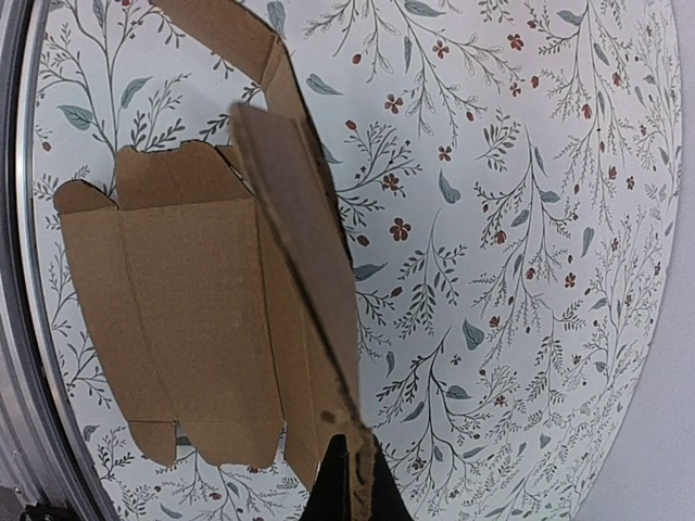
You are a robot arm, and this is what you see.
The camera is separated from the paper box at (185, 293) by 22.5 centimetres.
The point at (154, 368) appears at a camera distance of 23.4 centimetres.
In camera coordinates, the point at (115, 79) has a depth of 19.9 centimetres.
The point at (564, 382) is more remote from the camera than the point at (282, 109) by 13.5 centimetres.
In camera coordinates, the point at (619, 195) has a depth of 32.8 centimetres.
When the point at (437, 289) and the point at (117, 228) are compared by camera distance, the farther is the point at (437, 289).
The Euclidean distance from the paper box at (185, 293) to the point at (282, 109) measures 13.8 centimetres.
